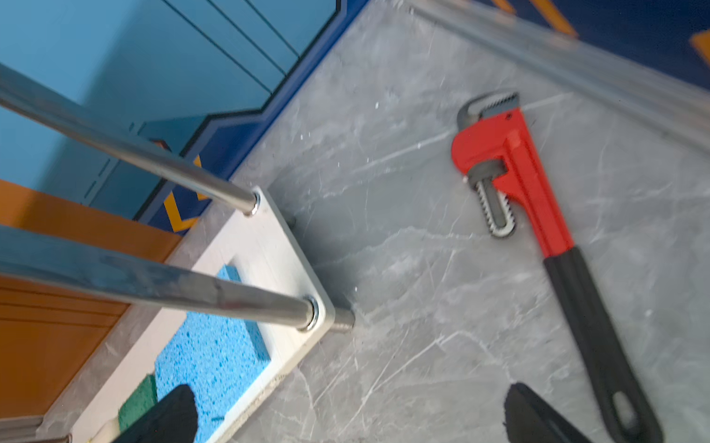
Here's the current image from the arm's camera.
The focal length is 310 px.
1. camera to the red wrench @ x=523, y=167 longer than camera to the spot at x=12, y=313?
No
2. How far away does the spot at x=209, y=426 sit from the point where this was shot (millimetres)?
304
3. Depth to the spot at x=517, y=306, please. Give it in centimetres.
25.5
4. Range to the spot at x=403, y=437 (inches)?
10.8
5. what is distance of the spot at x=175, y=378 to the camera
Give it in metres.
0.350
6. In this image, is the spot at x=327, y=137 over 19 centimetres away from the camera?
Yes
